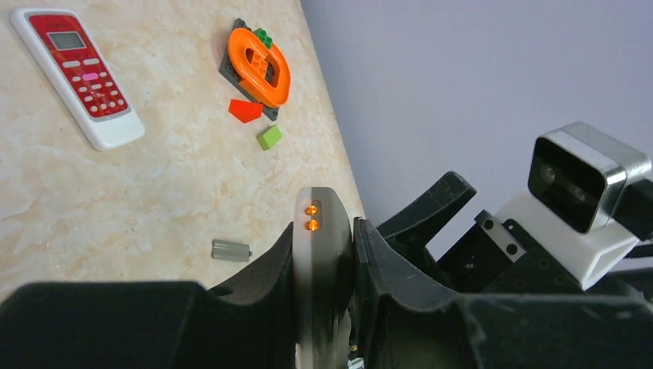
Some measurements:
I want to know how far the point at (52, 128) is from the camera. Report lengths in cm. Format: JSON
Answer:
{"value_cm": 29.4}
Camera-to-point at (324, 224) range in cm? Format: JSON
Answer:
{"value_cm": 11.5}
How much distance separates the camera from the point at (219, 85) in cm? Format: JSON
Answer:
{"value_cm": 49.1}
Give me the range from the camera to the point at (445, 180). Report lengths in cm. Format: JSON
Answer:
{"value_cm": 20.5}
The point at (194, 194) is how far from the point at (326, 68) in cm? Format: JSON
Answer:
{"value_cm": 58.3}
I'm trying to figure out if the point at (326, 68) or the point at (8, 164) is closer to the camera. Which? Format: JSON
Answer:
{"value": "point at (8, 164)"}
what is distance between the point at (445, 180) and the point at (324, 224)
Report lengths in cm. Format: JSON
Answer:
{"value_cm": 11.7}
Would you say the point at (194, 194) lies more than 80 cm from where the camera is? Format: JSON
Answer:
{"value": false}
